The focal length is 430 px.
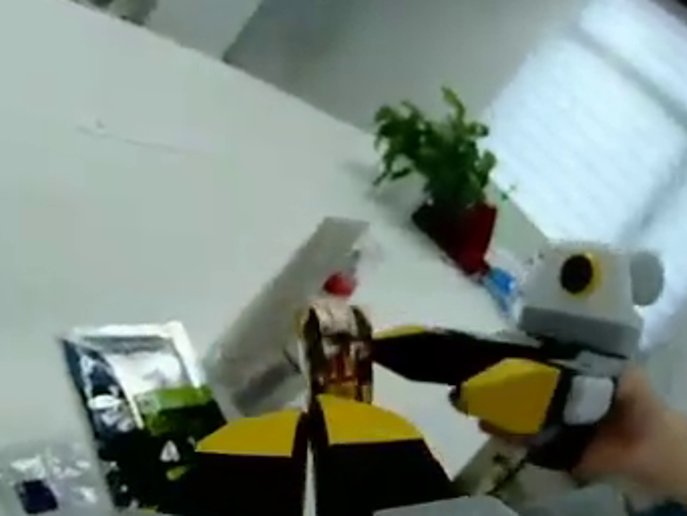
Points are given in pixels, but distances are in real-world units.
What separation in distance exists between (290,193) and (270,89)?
707 millimetres

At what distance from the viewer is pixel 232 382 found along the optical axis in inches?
13.70

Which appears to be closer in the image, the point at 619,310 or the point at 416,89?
the point at 619,310

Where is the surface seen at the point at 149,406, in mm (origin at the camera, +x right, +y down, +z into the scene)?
(-141, 116, 284)

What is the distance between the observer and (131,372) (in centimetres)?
29.3

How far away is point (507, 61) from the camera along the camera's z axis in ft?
7.811

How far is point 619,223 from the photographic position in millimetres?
2064

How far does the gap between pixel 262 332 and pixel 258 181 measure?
0.437 meters

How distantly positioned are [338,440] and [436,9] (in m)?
3.156

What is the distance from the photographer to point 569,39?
2150 mm

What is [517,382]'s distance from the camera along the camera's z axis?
16.3 cm

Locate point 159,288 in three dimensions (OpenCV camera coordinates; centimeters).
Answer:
(-17.6, 3.2, 38.5)

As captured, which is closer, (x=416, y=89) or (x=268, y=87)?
(x=268, y=87)

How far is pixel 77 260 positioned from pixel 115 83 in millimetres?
444

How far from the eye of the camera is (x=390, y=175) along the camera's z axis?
3.729ft

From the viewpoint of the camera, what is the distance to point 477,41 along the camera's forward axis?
8.115 feet

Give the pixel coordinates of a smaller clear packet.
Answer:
(41, 484)

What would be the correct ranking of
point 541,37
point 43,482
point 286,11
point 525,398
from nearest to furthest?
point 525,398 < point 43,482 < point 541,37 < point 286,11
